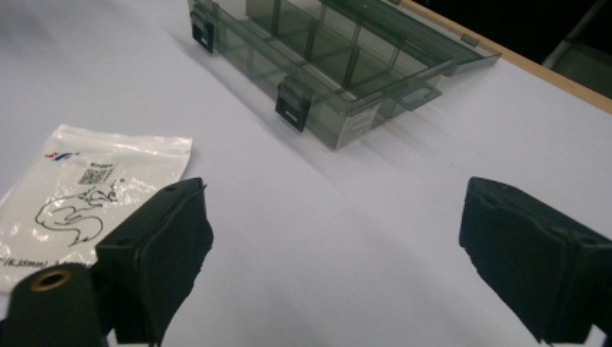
**Question:** Would you say the bag seen at (87,190) lies more than 10 centimetres from where the camera is?
**Answer:** yep

**Question:** I need to know which of pixel (487,146) and pixel (523,221) is farther from the camera.
**Answer:** pixel (487,146)

**Question:** Compared with pixel (322,307), is pixel (129,31) farther from the camera?
**Answer:** yep

**Question:** What distance is pixel (550,203) from the camera at? Measure in centimetres.
**Answer:** 21.9

